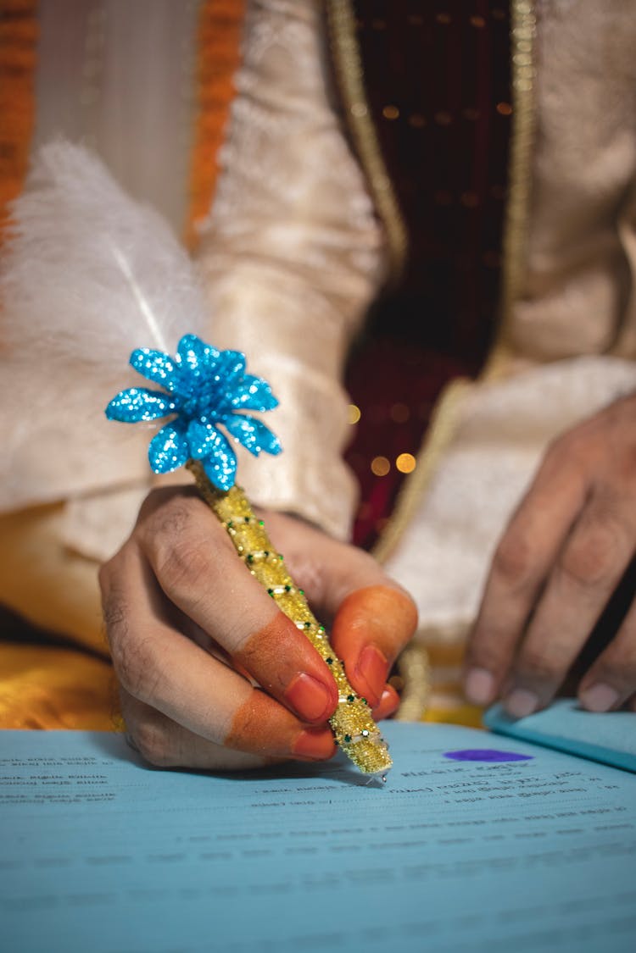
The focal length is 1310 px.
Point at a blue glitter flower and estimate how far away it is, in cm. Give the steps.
Location: (198, 407)
Opposite edges: (131, 363), (280, 449)
Span in pixels = √((280 − 131)² + (449 − 363)²) = 172 px
Real span ≈ 5.2 cm
Distance from the camera = focal length × real span ÷ span in pixels = 1310 × 5.2 ÷ 172 = 39.6 cm
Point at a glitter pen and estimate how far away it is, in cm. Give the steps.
Location: (213, 468)
Opposite edges: (152, 350), (381, 777)
Span in pixels = √((381 − 152)² + (777 − 350)²) = 485 px
Real span ≈ 14.5 cm
Distance from the camera = focal length × real span ÷ span in pixels = 1310 × 14.5 ÷ 485 = 39.2 cm
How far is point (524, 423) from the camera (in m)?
0.57
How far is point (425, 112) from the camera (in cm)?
57.6
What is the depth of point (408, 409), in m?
0.59
